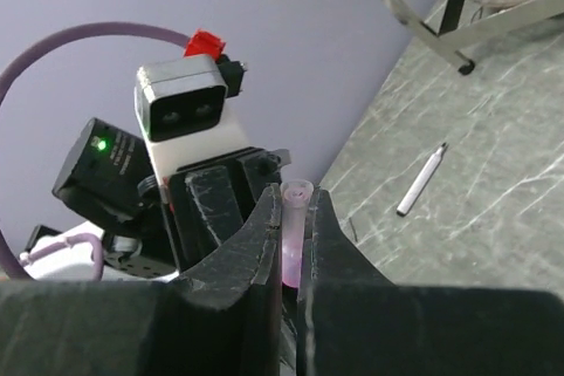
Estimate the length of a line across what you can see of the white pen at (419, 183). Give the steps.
Real size: about 11.1 cm
Opposite edges: (399, 215), (446, 143)
Size in the image = sqrt((446 - 399)^2 + (215 - 143)^2) = 86 px
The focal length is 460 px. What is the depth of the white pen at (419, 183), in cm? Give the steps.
Distance = focal length * real size / size in the image = 460 * 11.1 / 86 = 59.4 cm
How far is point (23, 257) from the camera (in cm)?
50.7
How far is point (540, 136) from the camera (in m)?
0.486
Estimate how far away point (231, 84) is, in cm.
25.5
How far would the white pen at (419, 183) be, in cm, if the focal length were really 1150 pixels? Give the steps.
Distance = focal length * real size / size in the image = 1150 * 11.1 / 86 = 148.4 cm
